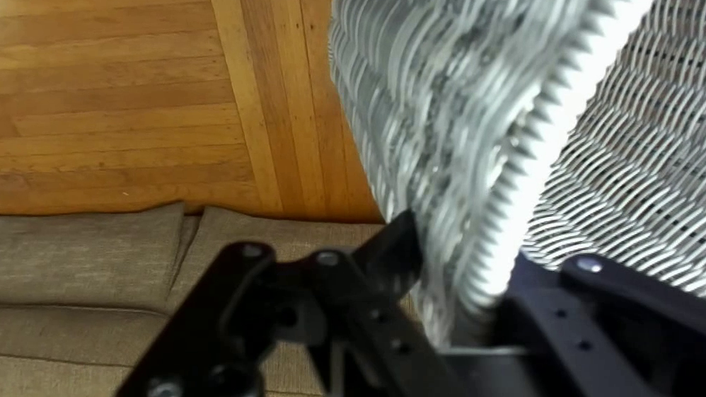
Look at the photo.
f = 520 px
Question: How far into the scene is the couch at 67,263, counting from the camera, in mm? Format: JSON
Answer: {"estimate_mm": 1150}

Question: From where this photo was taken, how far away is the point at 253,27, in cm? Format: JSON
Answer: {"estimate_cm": 95.0}

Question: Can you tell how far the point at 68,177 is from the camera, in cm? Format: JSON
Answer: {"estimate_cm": 120.8}

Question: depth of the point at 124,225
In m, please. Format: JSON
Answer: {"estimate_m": 1.227}

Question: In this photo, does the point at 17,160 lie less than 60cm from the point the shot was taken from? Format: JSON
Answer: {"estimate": false}

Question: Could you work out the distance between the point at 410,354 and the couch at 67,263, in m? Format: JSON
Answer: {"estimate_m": 1.254}

